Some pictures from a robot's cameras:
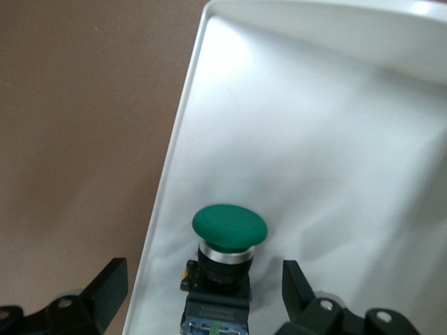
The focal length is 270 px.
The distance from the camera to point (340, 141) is 9 in.
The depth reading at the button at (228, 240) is 7 in.
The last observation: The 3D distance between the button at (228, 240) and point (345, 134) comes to 5 in.
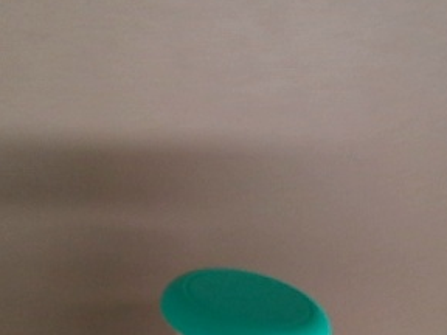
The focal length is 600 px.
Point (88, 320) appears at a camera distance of 12 in.
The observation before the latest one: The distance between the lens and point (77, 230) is 10 in.
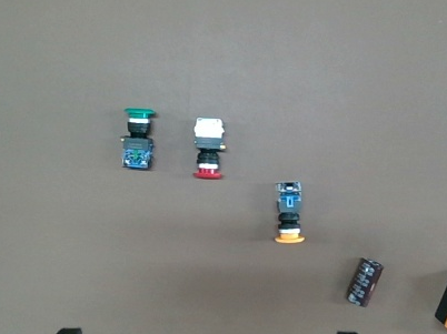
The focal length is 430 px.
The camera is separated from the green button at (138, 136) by 23 in.
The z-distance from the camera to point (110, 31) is 23 in.
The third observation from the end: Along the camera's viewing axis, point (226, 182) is 9 in out.
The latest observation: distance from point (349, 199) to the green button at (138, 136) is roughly 12 in
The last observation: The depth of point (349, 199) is 23 in.
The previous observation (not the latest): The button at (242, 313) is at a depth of 5 in.
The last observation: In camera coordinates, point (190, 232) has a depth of 24 in.
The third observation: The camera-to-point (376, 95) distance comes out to 23 in.
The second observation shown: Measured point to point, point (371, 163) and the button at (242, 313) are 7 in apart.
